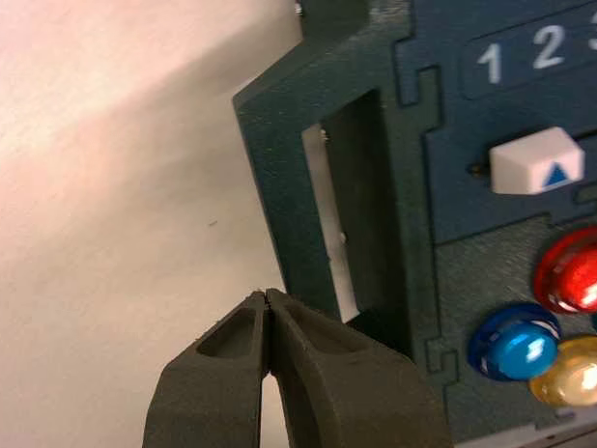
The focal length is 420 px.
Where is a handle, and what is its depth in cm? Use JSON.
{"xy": [304, 193], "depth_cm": 13.0}
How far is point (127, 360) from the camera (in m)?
0.252
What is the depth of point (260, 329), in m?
0.104
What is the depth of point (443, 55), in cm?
10.9
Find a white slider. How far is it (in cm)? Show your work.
Position in the image: (539, 160)
Opposite edges: (526, 136), (545, 192)
Apparent span = √((545 - 526)² + (192 - 136)²) = 59 px
Real span ≈ 1.7 cm
Depth = focal length · real span / apparent span = 420 · 1.7 / 59 = 12.1 cm
